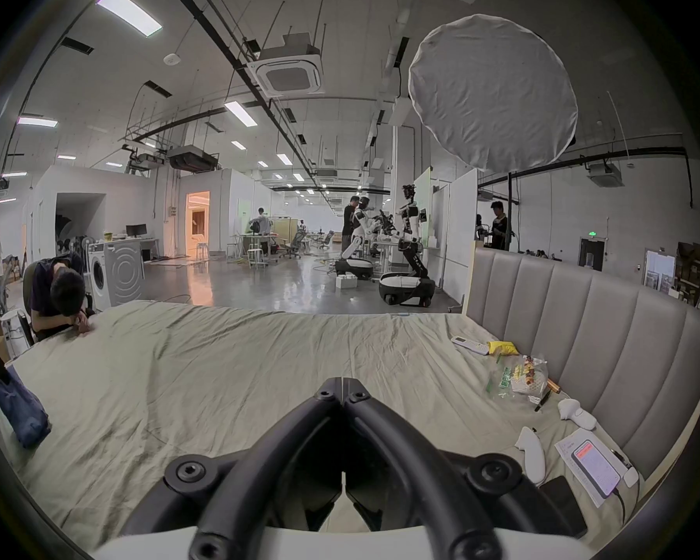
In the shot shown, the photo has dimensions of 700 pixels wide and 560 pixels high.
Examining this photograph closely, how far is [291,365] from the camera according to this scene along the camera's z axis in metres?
0.584

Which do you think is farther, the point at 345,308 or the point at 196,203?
the point at 196,203

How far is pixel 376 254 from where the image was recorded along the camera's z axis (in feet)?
19.399

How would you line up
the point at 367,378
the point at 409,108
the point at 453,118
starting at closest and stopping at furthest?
the point at 367,378 < the point at 453,118 < the point at 409,108

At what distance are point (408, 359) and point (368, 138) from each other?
7.341 m

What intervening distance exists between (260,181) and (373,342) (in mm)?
7981

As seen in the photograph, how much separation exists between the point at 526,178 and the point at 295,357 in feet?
29.317

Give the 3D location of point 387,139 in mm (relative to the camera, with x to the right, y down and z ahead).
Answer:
(1201, -4453, 6073)

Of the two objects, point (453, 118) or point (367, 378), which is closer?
point (367, 378)

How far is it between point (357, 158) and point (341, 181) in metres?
1.014

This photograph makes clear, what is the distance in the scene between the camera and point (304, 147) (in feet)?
22.648

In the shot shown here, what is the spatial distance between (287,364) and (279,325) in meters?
0.291

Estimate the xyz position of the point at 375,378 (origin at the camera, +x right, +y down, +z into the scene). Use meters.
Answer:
(0.068, 0.262, 0.549)

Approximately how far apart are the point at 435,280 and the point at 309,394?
359.4cm

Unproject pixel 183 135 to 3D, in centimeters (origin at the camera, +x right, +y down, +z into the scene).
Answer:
(-530.4, -473.6, 473.7)

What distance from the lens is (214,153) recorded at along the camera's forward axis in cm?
578.2

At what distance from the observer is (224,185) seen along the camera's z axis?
5977 millimetres

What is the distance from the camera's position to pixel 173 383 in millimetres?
404

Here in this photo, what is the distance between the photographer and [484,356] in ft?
2.062

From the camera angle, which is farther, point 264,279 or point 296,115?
point 296,115

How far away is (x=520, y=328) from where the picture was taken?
2.045 feet

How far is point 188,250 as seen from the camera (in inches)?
240.37

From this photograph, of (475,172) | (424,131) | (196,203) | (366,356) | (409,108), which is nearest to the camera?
(366,356)
